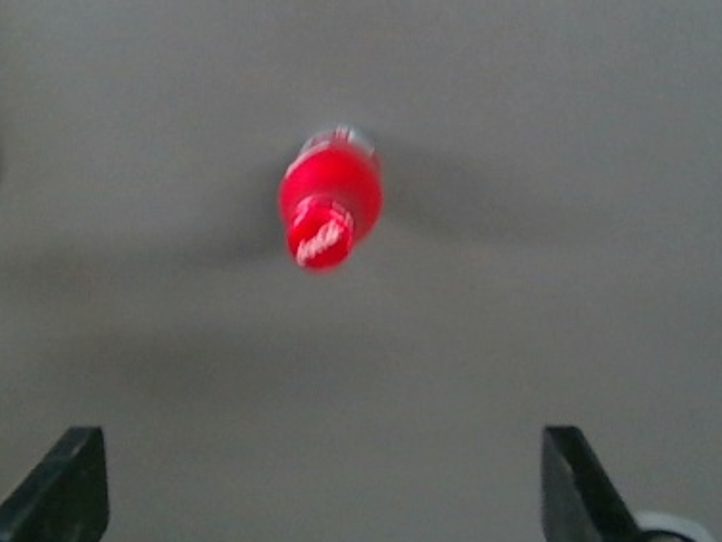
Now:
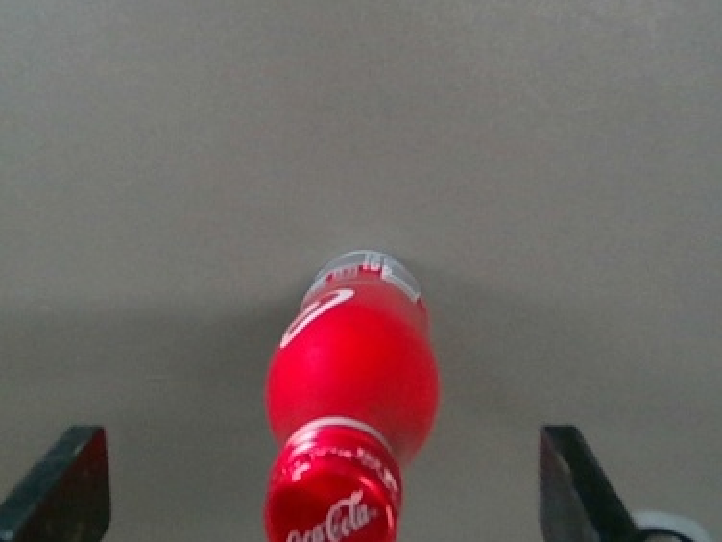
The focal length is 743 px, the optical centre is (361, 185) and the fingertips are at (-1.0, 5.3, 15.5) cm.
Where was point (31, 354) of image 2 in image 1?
[109, 204]
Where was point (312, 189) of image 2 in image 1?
[299, 82]
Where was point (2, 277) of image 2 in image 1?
[85, 151]
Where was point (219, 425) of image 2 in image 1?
[241, 245]
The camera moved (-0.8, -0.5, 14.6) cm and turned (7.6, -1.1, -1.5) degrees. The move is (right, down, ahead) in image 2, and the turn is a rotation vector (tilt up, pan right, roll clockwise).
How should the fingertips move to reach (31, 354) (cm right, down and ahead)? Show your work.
In image 1: (109, 204)
Lens distortion: small
With the camera's turn undone = (109, 204) rotated by (-7.6, 1.1, 1.5) degrees = (120, 297)
Parallax in x = 120 - 31 = 89 px
Pixels from centre = 120 - 361 = -241 px
Depth = (focal length * move right - pixels from centre * move ahead) / parallax = (743 * (-0.8) - (-241) * 14.6) / 89 = (-594.4 - (-3518.6)) / 89 = 2924.2 / 89 = 32.9 cm
Right of the camera ≈ -14.8 cm
Down from the camera ≈ 7.5 cm
From the fingertips = (right, down, depth) - fingertips = (-14.8, 7.5, 32.9) - (-1.0, 5.3, 15.5) = (-13.8, 2.2, 17.4) cm
Is that point where the fingertips would close? no
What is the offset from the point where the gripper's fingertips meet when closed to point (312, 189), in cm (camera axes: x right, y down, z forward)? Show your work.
In image 1: (299, 82)
Lens distortion: small
With the camera's turn undone = (299, 82) rotated by (-7.6, 1.1, 1.5) degrees = (315, 180)
Parallax in y = 180 - 189 = -9 px, too small to triangulate
Depth ≈ 31.8 cm
Right of the camera = (x - centre x) * depth / focal length = (312 - 361) * 31.8 / 743 = -2.1 cm
Down from the camera = (y - centre y) * depth / focal length = (189 - 185) * 31.8 / 743 = 0.2 cm
From the fingertips = (right, down, depth) - fingertips = (-2.1, 0.2, 31.8) - (-1.0, 5.3, 15.5) = (-1.1, -5.1, 16.3) cm
Is that point where the fingertips would close? no
